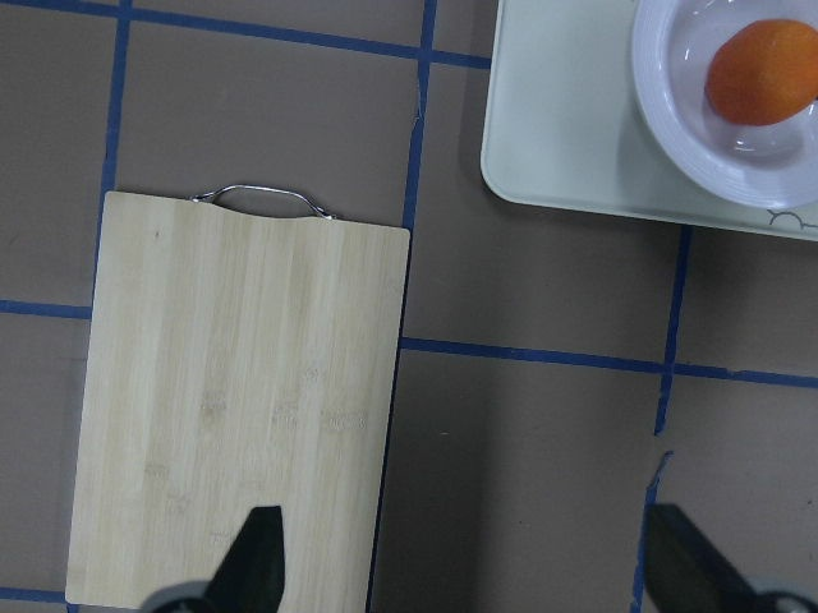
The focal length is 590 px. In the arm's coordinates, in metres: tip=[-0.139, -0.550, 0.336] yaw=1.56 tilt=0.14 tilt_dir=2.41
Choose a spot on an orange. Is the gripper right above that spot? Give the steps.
Orange: pixel (762, 77)
Where the gripper would land: (394, 375)
Error right in the picture ~ 0.273 m
Error up in the picture ~ 0.220 m
Picture right, in the arm's axes = (cos(yaw), sin(yaw)) = (cos(1.56), sin(1.56)) = (0.011, 1.000)
Picture up, in the arm's axes = (-sin(yaw), cos(yaw)) = (-1.000, 0.011)
Move = error right * picture right + error up * picture up = 0.273 * (0.011, 1.000) + 0.220 * (-1.000, 0.011) = (-0.217, 0.275) m
Goal = tip + move = (-0.139, -0.550) + (-0.217, 0.275) = (-0.356, -0.275) m
Distance to move = sqrt((-0.217)**2 + 0.275**2) = 0.350 m
Lined up (within 0.02 m)? 0.350 >= 0.02, so no
